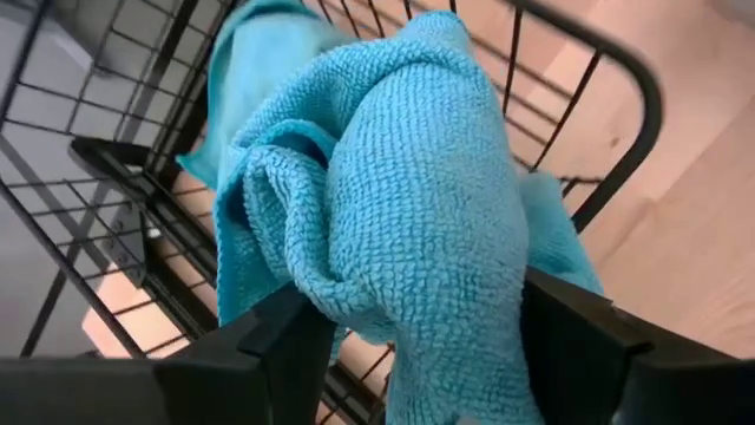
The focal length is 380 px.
fingertips → the teal towel at column 401, row 201	40 millimetres
